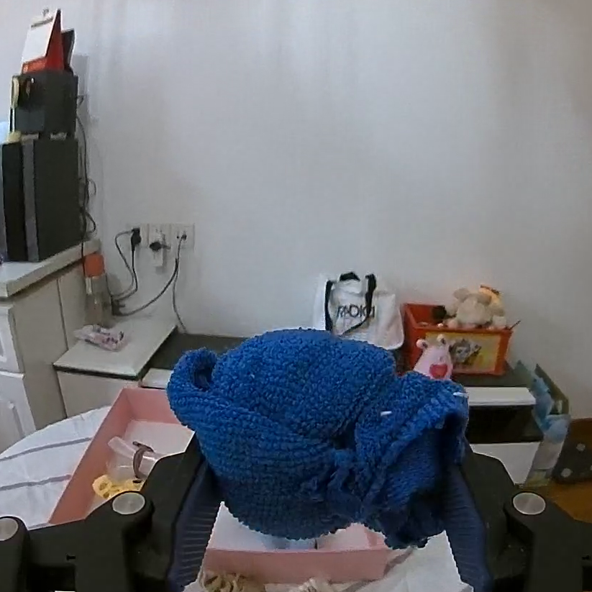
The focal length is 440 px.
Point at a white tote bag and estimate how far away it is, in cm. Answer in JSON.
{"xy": [352, 308], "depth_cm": 140.5}
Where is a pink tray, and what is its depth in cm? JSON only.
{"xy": [352, 554], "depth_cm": 31.1}
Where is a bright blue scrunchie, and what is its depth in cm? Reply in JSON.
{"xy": [316, 441], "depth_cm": 9.1}
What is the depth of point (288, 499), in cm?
9.2
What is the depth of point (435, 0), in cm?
121.2
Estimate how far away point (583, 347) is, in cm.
159.5
